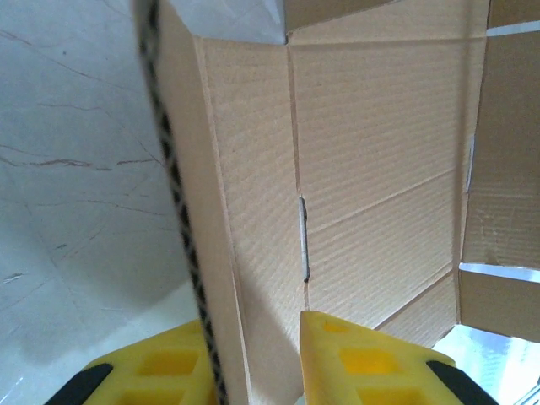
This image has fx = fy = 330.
Along the viewing direction, how far away is the spot at (345, 171)? Answer: 14.2 cm
For this image, determine the depth of the spot at (494, 95). Answer: 19.8 cm
camera to the spot at (525, 291) distance pls Answer: 21.5 cm
